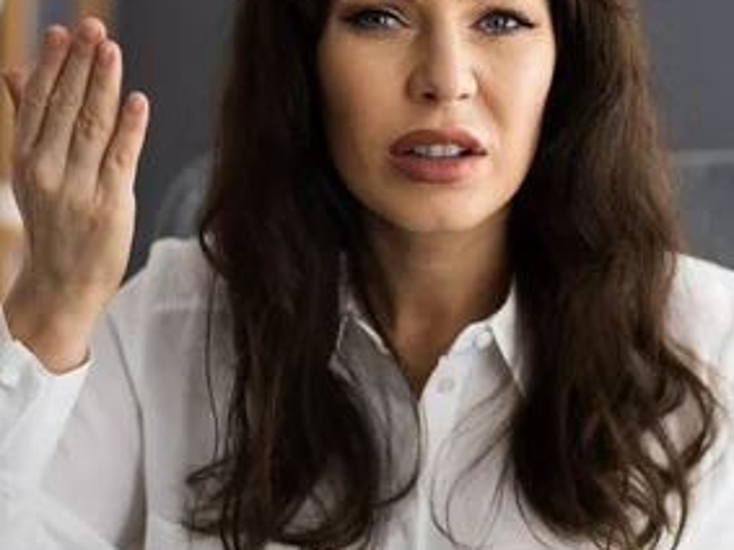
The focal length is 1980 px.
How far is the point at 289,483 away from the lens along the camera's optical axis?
1.51 metres

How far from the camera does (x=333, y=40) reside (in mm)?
1481

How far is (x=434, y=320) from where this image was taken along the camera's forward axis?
158 cm

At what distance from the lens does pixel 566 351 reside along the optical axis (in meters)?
1.51

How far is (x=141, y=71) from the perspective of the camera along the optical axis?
2995mm

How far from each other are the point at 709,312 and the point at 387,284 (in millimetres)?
258

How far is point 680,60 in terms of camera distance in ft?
9.15

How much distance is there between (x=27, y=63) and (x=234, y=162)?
3.97 feet

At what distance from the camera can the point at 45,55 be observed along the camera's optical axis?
129cm

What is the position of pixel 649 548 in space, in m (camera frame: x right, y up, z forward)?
(0.21, -0.20, 1.47)

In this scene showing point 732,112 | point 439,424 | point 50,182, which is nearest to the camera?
point 50,182

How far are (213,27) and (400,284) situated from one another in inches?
57.8

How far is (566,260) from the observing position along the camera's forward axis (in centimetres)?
155

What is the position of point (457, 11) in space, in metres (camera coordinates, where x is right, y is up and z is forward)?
(0.07, 0.19, 1.44)

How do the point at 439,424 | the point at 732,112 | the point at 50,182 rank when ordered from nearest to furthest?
the point at 50,182, the point at 439,424, the point at 732,112

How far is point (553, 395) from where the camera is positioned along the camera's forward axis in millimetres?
1506

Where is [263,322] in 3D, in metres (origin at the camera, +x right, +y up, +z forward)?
(-0.08, -0.04, 1.55)

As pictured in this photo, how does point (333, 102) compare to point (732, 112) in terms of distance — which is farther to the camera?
point (732, 112)

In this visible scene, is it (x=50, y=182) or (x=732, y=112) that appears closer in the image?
(x=50, y=182)

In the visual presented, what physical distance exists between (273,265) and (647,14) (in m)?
1.37

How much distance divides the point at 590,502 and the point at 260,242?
333 mm

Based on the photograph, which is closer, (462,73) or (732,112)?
(462,73)

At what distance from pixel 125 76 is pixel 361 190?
1542 millimetres
